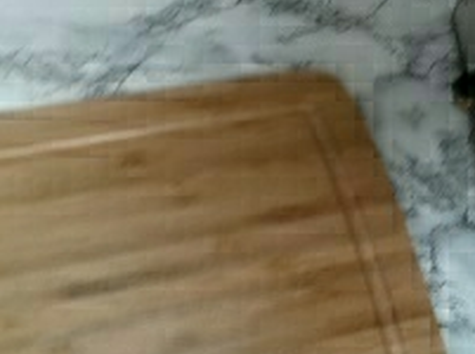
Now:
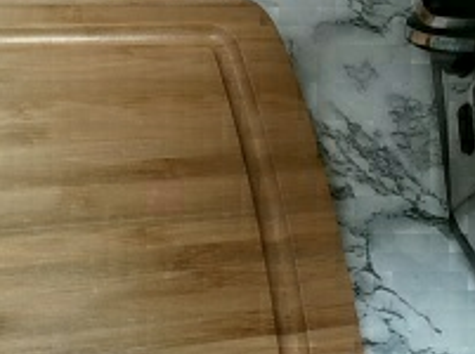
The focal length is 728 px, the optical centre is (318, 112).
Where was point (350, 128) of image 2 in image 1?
[410, 161]
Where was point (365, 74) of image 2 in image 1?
[416, 116]
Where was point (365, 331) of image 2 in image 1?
[437, 317]
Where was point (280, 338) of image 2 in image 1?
[381, 330]
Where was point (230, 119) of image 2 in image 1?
[325, 171]
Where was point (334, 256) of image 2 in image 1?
[411, 267]
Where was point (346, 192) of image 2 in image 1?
[412, 212]
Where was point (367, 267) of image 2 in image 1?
[433, 269]
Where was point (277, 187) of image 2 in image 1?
[366, 219]
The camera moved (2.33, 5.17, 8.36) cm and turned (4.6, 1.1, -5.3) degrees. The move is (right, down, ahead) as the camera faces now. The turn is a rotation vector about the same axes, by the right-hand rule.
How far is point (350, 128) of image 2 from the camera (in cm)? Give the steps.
Match in image 1: (410, 161)
Lens distortion: small
Without the rotation = (410, 161) rotated by (-4.6, -1.1, 5.3) degrees = (389, 228)
Shift in y = 228 - 128 = 100 px
Pixels from centre = 228 - 112 = 116 px
Depth = (focal length * move down - pixels from centre * move ahead) / shift = (728 * 5.17 - 116 * 8.36) / 100 = (3763.76 - 969.76) / 100 = 2794 / 100 = 27.9 cm
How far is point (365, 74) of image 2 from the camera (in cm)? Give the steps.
Match in image 1: (416, 116)
Lens distortion: small
Without the rotation = (416, 116) rotated by (-4.6, -1.1, 5.3) degrees = (399, 183)
Shift in y = 183 - 74 = 109 px
Pixels from centre = 183 - 112 = 71 px
Depth = (focal length * move down - pixels from centre * move ahead) / shift = (728 * 5.17 - 71 * 8.36) / 109 = (3763.76 - 593.56) / 109 = 3170.2 / 109 = 29.1 cm
